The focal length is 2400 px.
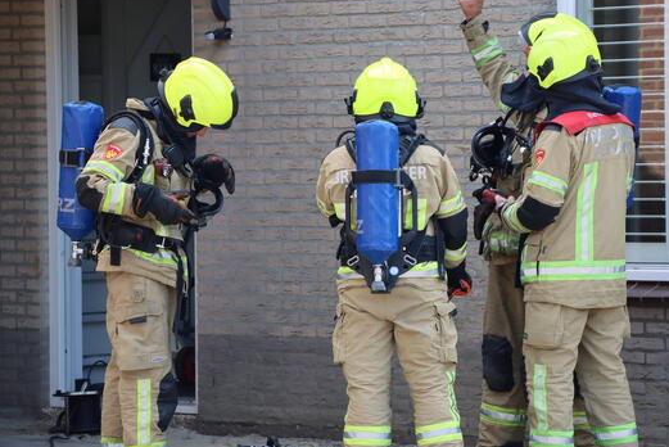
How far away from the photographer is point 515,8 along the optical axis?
44.6ft

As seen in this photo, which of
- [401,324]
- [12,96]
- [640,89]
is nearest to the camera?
[401,324]

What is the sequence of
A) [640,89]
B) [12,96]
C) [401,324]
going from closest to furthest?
[401,324] → [640,89] → [12,96]

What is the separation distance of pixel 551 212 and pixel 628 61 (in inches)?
105

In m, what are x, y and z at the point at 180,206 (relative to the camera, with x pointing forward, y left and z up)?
(11.01, 0.71, 0.08)

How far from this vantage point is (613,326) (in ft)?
38.2

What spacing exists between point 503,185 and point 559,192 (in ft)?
3.54

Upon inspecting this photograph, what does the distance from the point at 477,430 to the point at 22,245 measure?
375 centimetres

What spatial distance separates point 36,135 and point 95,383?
74.4 inches

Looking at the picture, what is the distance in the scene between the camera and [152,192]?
10.8 m

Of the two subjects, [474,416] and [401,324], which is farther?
[474,416]

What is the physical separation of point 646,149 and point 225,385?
3160 millimetres

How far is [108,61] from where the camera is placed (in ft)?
56.3

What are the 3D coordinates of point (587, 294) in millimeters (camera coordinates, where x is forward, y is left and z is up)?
(11383, -1202, -339)

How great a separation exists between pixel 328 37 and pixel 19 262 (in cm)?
294

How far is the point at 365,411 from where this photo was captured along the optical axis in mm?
11123

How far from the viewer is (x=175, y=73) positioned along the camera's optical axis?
11197 mm

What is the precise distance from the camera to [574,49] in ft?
37.1

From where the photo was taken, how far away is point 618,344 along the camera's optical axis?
11.7 m

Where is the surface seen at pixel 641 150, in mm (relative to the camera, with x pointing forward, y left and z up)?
(13589, -1741, 411)

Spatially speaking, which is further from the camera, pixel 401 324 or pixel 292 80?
pixel 292 80

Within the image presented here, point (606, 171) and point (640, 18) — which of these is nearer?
point (606, 171)

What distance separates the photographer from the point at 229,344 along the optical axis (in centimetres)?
1492
